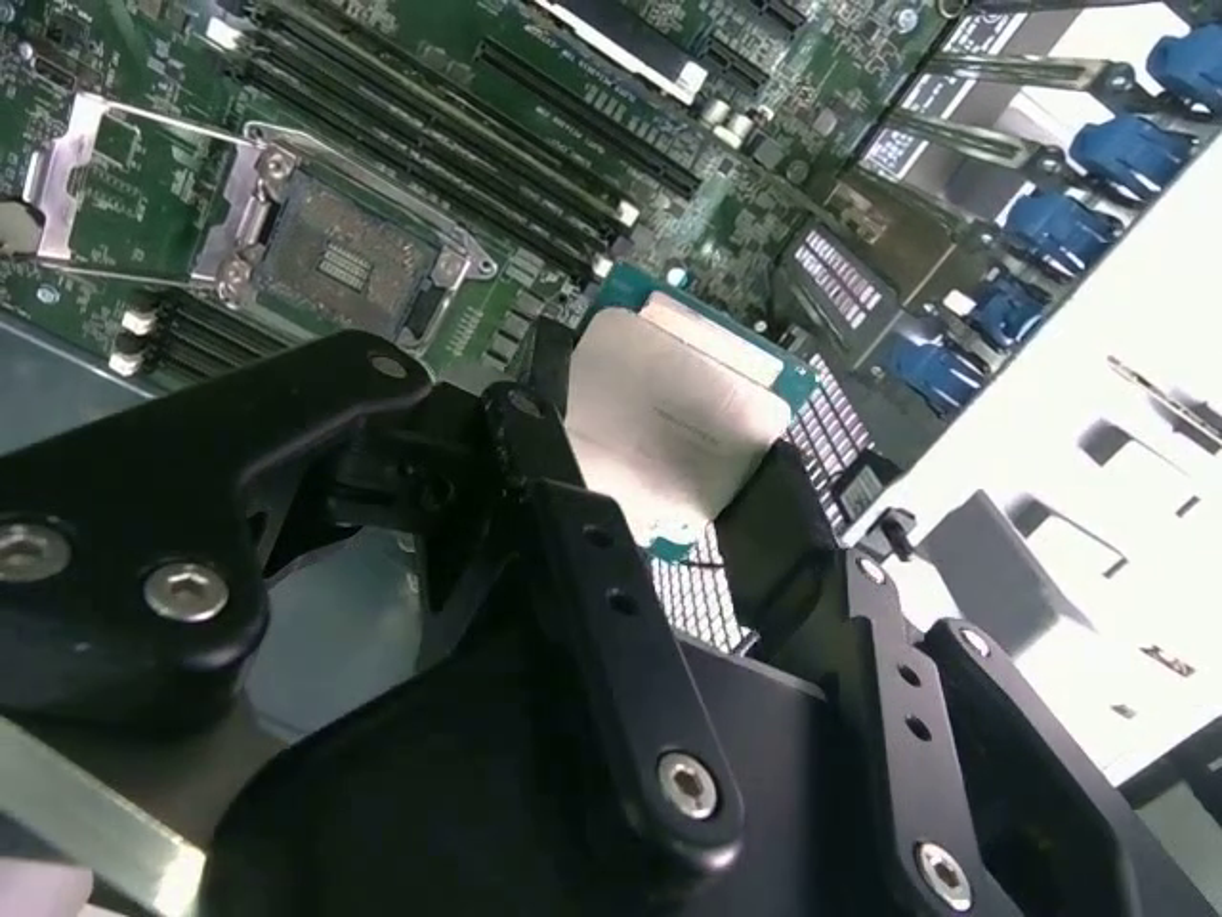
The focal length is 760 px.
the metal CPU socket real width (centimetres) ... 6
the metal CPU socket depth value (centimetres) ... 29
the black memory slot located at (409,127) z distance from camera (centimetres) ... 27
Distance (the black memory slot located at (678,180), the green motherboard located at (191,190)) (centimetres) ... 18
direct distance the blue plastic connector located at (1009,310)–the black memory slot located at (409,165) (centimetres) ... 21
